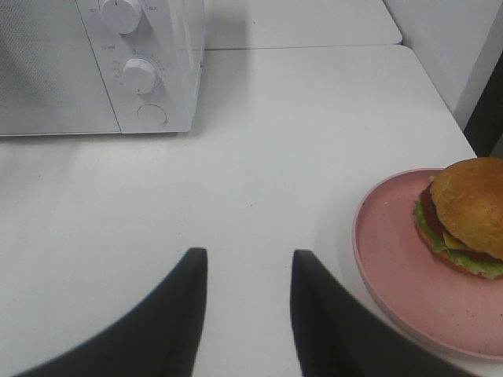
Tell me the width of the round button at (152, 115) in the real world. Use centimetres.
Around 3.1 centimetres, I'd say.
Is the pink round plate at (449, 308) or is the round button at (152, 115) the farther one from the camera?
the round button
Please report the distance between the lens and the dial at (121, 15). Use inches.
The depth is 13.9 inches.
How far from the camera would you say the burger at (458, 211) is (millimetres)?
It's about 312 millimetres away.
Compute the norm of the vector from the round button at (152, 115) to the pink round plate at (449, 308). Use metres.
Around 0.345 metres, point to point.
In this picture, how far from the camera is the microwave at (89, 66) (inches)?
Roughly 15.8 inches from the viewpoint.
